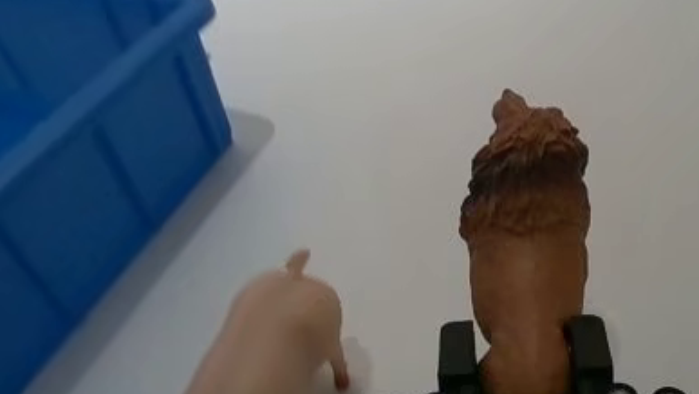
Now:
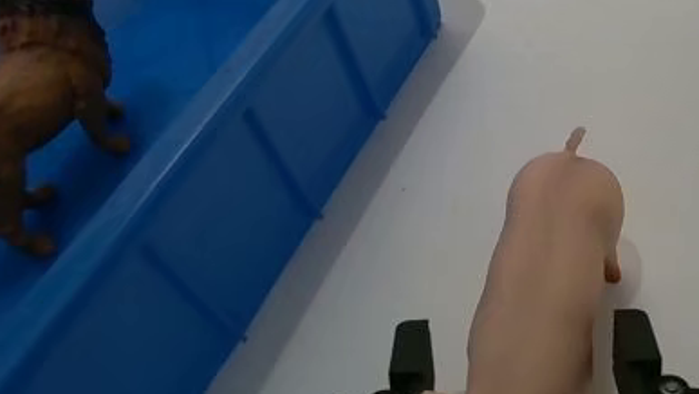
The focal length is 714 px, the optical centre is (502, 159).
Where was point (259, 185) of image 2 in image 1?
[8, 294]
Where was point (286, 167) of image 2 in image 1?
[41, 276]
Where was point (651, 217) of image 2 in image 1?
[391, 320]
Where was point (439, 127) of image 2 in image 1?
[214, 237]
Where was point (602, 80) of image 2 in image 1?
[368, 196]
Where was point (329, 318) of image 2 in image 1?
out of view
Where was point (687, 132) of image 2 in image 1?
[434, 244]
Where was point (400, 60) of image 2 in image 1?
[182, 175]
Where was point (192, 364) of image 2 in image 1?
out of view
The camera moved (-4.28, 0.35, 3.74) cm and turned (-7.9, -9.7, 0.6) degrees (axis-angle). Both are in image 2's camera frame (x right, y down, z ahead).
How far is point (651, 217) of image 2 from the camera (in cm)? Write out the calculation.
Match in image 1: (391, 320)
Lens distortion: small
Without the rotation = (391, 320) rotated by (7.9, 9.7, -0.6) degrees = (515, 218)
Parallax in x = 515 - 651 = -136 px
Pixels from centre = 515 - 502 = 13 px
Depth = (focal length * move right - pixels from centre * move ahead) / parallax = (714 * (-4.28) - 13 * 3.74) / (-136) = (-3055.92 - 48.62) / (-136) = -3104.54 / (-136) = 22.8 cm
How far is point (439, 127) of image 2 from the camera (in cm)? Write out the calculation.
Match in image 1: (214, 237)
Lens distortion: small
Without the rotation = (214, 237) rotated by (7.9, 9.7, -0.6) degrees = (348, 139)
Parallax in x = 348 - 439 = -91 px
Pixels from centre = 348 - 502 = -154 px
Depth = (focal length * move right - pixels from centre * move ahead) / parallax = (714 * (-4.28) - (-154) * 3.74) / (-91) = (-3055.92 - (-575.96)) / (-91) = -2479.96 / (-91) = 27.3 cm
